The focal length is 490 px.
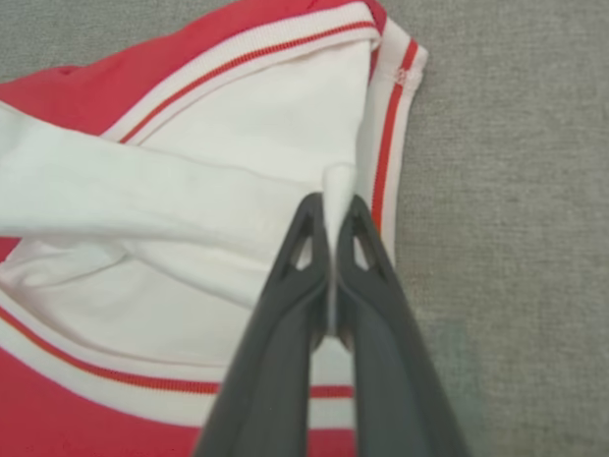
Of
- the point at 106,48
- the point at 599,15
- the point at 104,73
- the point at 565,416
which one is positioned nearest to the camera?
the point at 565,416

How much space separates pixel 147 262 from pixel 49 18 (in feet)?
0.497

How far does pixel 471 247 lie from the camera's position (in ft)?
0.480

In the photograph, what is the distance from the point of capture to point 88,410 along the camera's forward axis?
162 mm

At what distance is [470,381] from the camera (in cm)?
13.9

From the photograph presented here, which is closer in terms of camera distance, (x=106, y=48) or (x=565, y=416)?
(x=565, y=416)

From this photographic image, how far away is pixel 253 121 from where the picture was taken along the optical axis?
0.152 m

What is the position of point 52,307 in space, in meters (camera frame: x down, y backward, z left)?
(0.026, -0.169, 0.085)

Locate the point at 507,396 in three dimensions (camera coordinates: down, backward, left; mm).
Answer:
(47, -136, -57)

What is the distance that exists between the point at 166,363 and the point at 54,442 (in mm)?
47

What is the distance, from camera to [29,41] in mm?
224

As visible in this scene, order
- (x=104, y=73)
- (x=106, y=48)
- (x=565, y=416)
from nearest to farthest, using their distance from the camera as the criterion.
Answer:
(x=565, y=416), (x=104, y=73), (x=106, y=48)

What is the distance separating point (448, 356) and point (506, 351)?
0.054 ft

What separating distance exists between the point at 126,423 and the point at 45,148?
8.8 cm

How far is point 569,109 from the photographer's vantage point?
14.7cm

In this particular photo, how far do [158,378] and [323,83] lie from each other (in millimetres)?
104

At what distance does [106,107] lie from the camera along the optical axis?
178mm

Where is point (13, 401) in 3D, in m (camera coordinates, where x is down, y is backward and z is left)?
(0.057, -0.170, 0.097)

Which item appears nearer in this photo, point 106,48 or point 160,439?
point 160,439

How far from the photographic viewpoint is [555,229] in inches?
5.53

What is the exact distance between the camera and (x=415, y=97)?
6.39 inches

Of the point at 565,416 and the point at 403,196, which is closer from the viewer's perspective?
the point at 565,416
